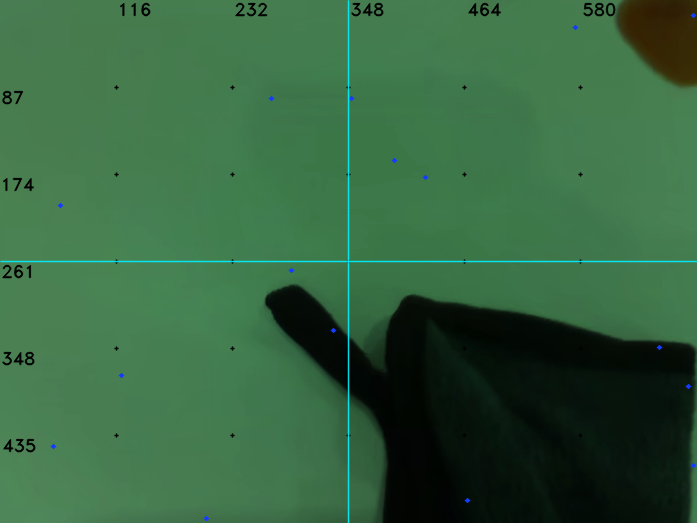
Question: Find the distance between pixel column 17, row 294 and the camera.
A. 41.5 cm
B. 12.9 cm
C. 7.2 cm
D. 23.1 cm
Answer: D.

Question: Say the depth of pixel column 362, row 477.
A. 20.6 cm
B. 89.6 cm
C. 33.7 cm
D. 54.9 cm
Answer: A.

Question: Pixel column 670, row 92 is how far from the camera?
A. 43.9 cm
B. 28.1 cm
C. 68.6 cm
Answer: B.

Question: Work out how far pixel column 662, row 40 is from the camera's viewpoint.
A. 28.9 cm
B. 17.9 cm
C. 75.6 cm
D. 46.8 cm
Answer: A.

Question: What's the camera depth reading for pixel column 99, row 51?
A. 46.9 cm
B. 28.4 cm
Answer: B.

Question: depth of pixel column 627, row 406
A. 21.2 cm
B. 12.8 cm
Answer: A.

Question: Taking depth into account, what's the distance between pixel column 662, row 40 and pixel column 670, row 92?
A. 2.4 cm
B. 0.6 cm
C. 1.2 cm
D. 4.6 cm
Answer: A.

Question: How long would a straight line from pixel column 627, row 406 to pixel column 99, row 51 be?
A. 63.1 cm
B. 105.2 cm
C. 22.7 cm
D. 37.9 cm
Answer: C.

